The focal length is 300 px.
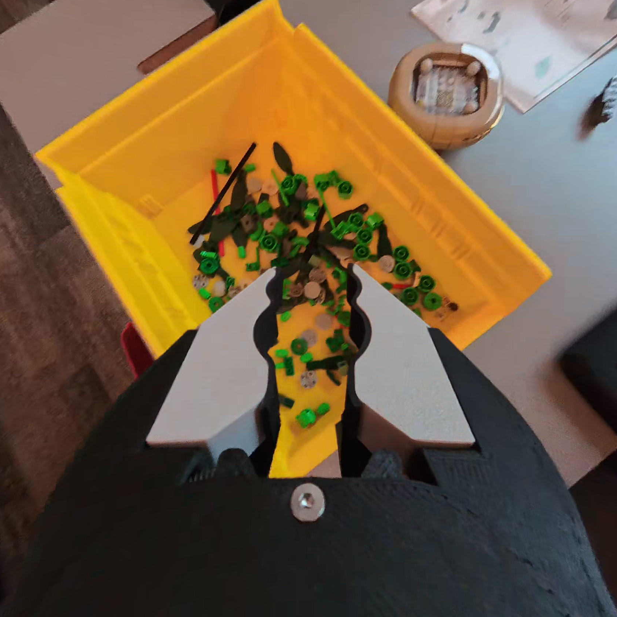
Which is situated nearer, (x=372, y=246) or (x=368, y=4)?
(x=372, y=246)

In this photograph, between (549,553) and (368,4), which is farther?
(368,4)

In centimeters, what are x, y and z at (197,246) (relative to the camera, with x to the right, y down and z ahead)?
(-11.0, -6.3, 29.8)

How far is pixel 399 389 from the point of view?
0.246 ft

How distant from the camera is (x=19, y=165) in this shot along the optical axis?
1198 millimetres

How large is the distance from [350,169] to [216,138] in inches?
5.19

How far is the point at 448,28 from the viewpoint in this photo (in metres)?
0.31

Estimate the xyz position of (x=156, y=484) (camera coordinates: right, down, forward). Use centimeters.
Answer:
(-2.9, 3.3, 5.9)

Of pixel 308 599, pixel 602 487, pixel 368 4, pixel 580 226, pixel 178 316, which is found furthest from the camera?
pixel 368 4

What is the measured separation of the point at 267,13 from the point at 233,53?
1.49 inches

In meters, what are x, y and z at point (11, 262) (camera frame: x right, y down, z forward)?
(-1.108, -0.177, 1.138)

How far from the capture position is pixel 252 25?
0.22 meters

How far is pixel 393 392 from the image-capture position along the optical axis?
74mm

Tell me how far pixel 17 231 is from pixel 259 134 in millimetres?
1361

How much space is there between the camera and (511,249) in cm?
17.5

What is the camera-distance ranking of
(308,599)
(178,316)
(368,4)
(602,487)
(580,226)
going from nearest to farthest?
(308,599) < (178,316) < (580,226) < (602,487) < (368,4)

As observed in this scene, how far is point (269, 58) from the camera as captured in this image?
0.25m

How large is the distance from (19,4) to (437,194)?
222.7cm

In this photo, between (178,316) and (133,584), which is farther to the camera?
(178,316)

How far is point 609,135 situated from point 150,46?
509 millimetres

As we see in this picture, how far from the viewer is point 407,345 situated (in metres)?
0.09

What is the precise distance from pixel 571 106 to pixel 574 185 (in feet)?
0.29

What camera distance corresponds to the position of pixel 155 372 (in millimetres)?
82
